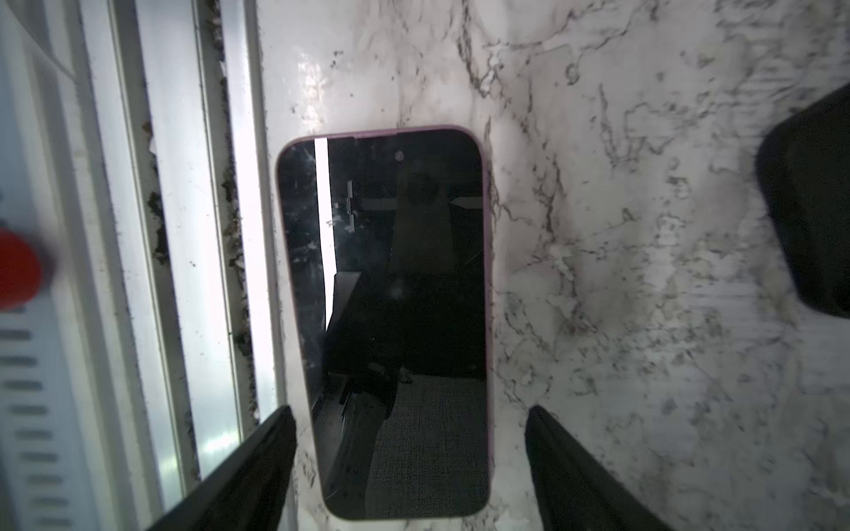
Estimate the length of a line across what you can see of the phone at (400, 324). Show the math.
Real span: about 7.0 cm
Endpoints: (299, 333), (487, 318)
Span in pixels = sqrt((487 - 299)^2 + (333 - 318)^2) = 189 px
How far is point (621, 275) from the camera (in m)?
0.114
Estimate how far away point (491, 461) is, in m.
0.129
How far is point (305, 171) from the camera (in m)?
0.099
